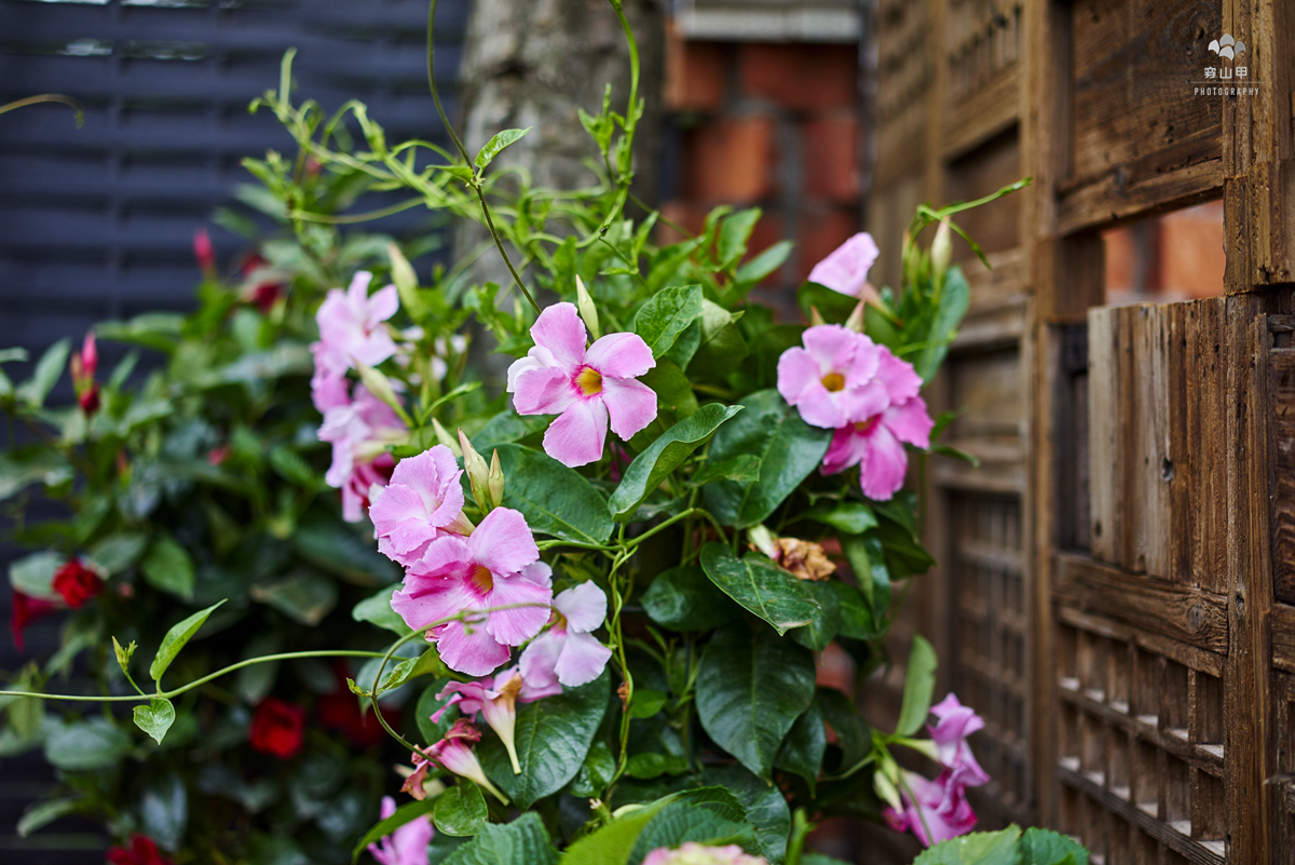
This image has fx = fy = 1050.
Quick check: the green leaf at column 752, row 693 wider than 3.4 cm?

yep

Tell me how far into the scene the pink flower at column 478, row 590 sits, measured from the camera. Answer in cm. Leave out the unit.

48.5

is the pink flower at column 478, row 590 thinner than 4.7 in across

yep

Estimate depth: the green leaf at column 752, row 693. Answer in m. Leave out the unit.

0.522

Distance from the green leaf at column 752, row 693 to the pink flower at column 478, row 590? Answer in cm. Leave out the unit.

14.8

